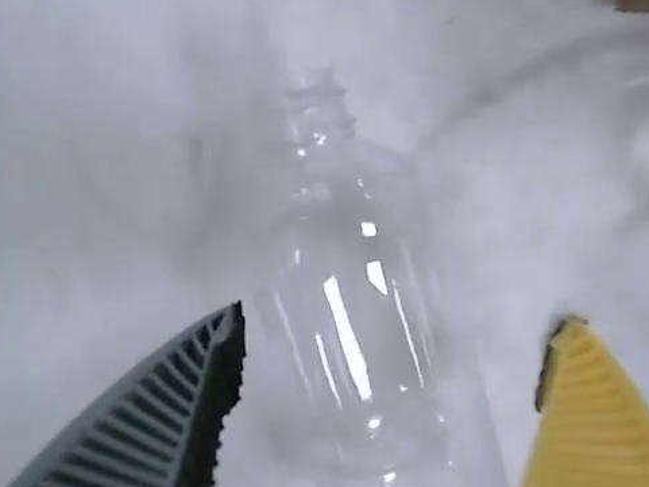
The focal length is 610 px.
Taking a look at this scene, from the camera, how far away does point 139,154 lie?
0.466ft

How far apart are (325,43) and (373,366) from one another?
8.0 centimetres

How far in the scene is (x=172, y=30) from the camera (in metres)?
0.14

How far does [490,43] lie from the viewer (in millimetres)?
138

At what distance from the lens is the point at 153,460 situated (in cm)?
8.7

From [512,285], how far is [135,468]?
102 mm

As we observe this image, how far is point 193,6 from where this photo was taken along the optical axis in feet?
0.44

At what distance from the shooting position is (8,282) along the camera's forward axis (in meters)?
0.15

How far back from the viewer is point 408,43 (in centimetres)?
13.7

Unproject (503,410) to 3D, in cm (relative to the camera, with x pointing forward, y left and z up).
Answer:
(16.3, -4.6, -4.3)

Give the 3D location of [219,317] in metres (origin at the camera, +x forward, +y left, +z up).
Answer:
(0.123, 0.021, -0.015)

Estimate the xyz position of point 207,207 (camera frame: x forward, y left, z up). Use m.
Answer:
(0.146, 0.028, 0.009)

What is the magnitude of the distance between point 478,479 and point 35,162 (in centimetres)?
14.0

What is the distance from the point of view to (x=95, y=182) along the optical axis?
143mm

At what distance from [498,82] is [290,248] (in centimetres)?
6.2

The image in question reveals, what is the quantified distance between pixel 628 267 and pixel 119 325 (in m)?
0.13

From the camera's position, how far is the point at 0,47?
13.4 centimetres

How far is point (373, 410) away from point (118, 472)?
8.8cm
